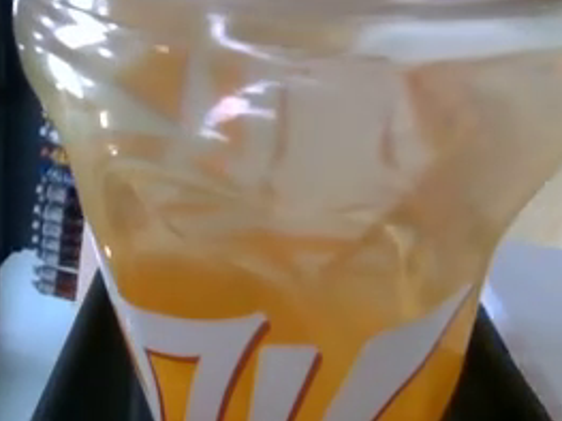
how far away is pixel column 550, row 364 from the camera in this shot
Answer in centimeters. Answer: ~14.0 cm
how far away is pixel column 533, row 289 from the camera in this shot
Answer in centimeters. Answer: ~16.2 cm
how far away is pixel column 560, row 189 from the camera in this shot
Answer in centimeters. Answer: ~27.5 cm
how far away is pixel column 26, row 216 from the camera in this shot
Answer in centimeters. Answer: ~225.7 cm
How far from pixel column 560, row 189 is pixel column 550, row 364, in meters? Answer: ~0.149 m
